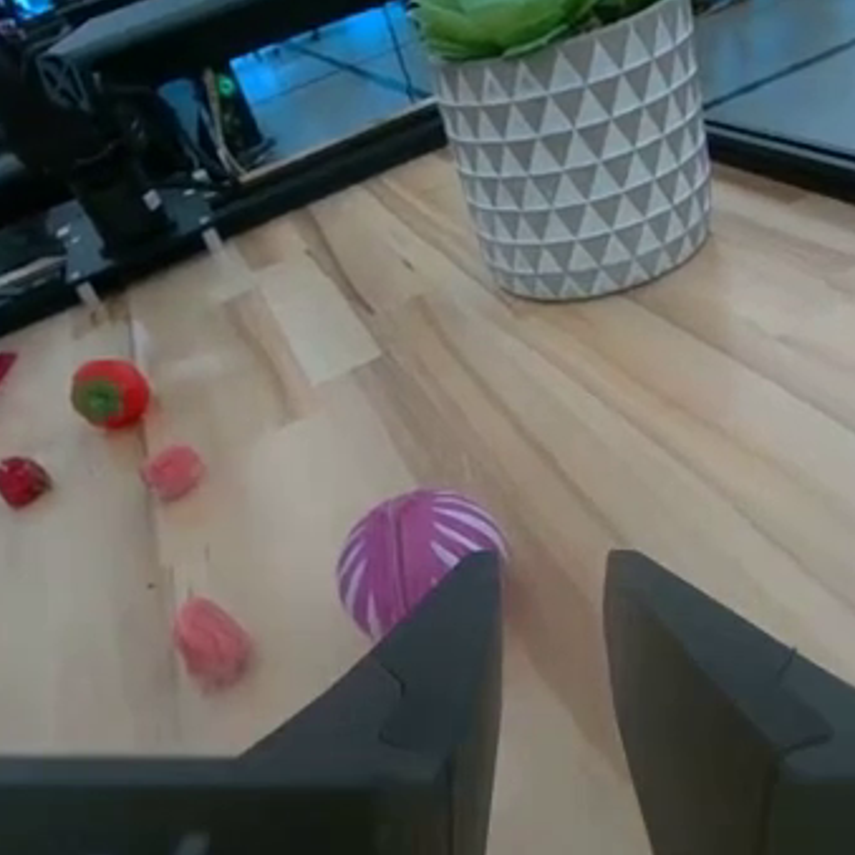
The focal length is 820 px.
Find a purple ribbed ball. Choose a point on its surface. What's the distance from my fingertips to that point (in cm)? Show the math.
Where the fingertips would meet: pixel (564, 575), depth ≈ 10.9 cm
Purple ribbed ball: pixel (417, 556), depth ≈ 25.3 cm
Forward = object depth − fingertip depth = 25.3 − 10.9 = 14.4 cm
Right of the fingertips ≈ -3.1 cm
Down from the fingertips ≈ 1.9 cm
Total distance = √(forward² + right² + down²) = √(14.4² + (-3.1)² + 1.9²) = 14.9 cm
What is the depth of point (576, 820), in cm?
21.2
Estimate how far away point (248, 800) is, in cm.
3.5
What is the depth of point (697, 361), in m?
0.36
